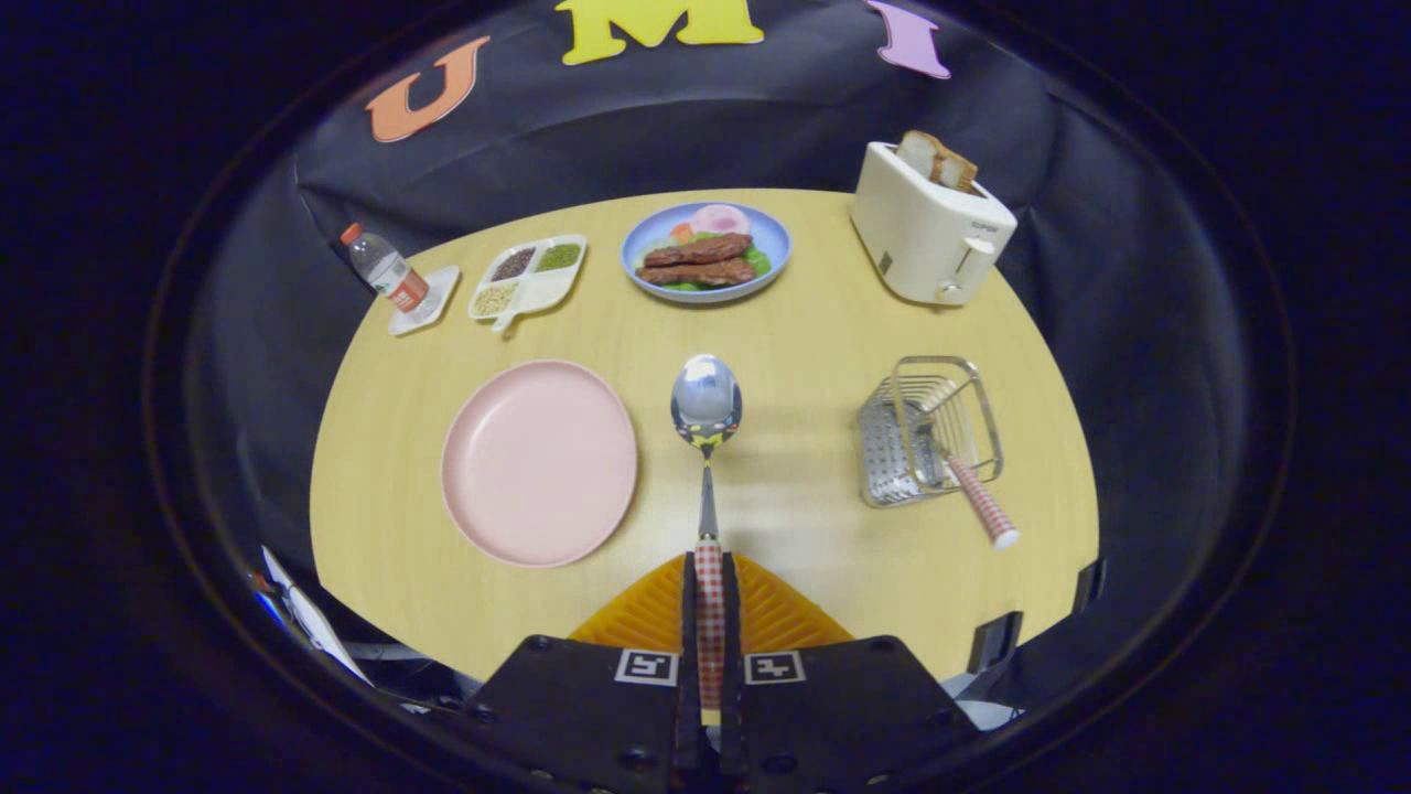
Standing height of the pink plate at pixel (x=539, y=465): 21 millimeters
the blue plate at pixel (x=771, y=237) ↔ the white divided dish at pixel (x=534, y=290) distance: 316 millimeters
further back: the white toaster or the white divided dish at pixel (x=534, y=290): The white divided dish
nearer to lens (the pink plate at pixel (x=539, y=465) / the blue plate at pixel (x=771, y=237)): The pink plate
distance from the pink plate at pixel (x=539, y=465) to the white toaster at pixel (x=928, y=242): 460 millimeters
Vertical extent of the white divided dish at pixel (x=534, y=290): 23 millimeters
